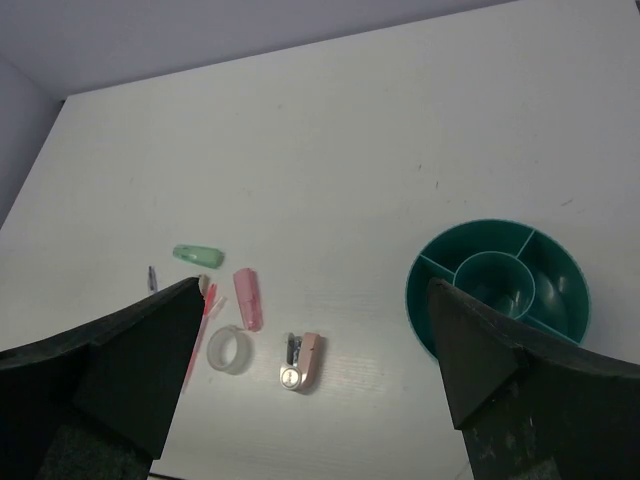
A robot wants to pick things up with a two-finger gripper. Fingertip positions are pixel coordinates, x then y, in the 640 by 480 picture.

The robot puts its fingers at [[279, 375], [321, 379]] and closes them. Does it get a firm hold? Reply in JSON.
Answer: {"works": true}

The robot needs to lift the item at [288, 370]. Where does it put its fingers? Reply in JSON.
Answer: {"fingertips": [[280, 360], [326, 362]]}

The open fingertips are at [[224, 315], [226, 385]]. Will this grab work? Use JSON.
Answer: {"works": true}

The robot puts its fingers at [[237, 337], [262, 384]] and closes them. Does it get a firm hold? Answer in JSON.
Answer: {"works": false, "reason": "slips"}

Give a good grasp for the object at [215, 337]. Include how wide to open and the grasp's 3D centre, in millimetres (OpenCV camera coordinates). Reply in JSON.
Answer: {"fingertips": [[215, 378], [237, 320]], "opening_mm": 75, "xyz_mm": [-129, 141, 493]}

